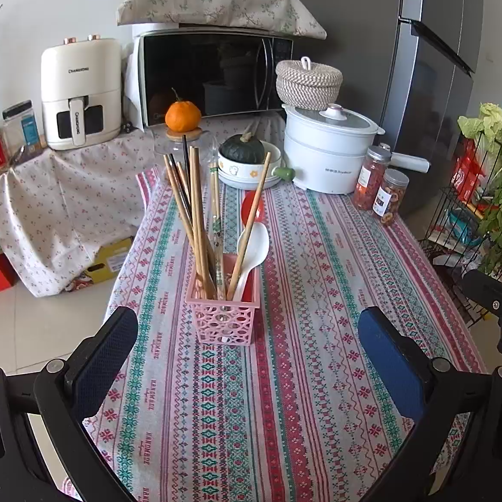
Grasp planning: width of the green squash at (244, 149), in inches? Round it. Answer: 4 in.
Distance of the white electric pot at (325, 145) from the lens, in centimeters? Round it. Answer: 54 cm.
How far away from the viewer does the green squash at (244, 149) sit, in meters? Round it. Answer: 0.58 m.
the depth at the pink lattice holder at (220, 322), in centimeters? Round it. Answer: 29 cm.
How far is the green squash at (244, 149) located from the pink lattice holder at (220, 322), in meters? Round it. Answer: 0.41 m.
